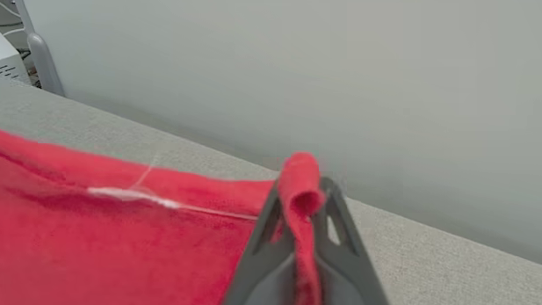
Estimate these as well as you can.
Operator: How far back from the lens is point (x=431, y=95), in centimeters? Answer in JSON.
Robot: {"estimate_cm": 42.6}
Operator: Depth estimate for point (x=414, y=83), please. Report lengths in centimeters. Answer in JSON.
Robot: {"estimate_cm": 42.5}
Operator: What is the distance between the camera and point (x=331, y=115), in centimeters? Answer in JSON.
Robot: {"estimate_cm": 49.0}
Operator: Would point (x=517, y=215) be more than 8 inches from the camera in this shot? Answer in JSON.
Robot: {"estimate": true}
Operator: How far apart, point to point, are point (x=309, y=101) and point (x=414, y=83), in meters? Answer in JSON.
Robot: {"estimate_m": 0.120}
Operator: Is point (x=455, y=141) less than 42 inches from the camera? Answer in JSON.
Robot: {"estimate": true}
